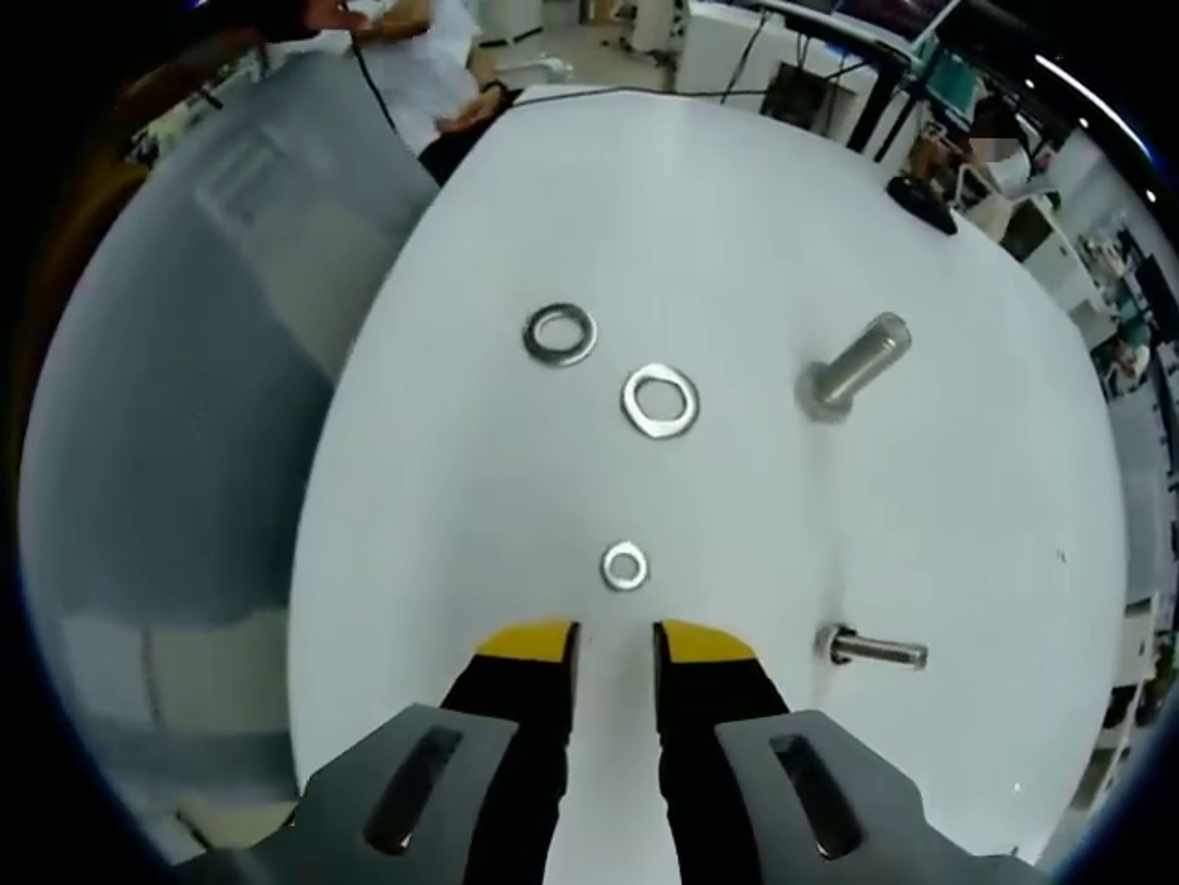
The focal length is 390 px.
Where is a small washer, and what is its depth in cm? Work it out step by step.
Pixel: (625, 566)
Edge pixels: (612, 544), (635, 589)
Size in pixels = √((635 − 612)² + (589 − 544)²) = 51 px
Actual size ≈ 2.0 cm
Distance = focal length × actual size ÷ size in pixels = 390 × 2.0 ÷ 51 = 15.3 cm
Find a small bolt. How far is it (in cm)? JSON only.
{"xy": [875, 649], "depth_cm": 10.6}
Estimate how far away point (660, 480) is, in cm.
16.2
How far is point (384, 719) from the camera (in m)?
0.122
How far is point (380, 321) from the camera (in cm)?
18.3
